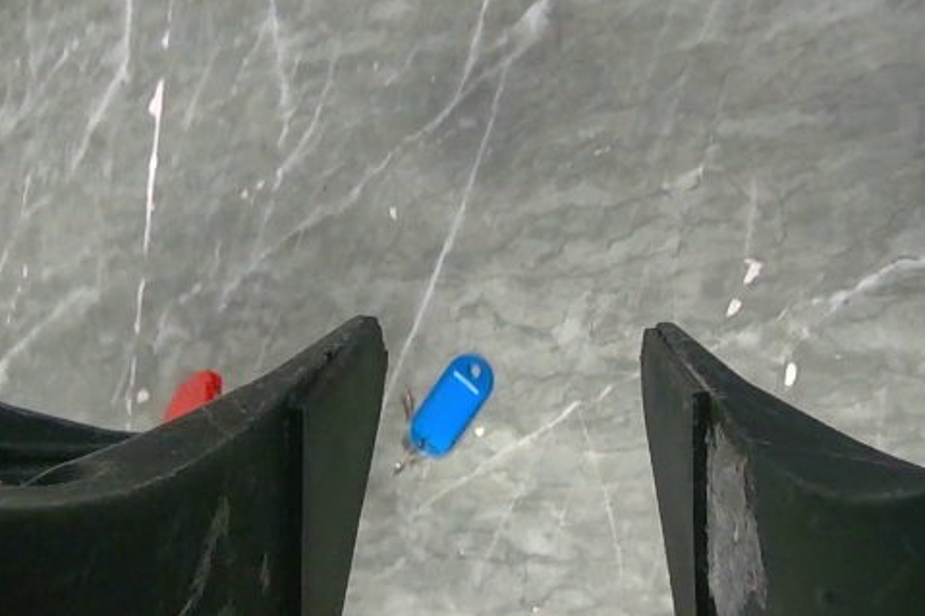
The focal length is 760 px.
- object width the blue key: 2.1 cm
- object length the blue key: 5.0 cm
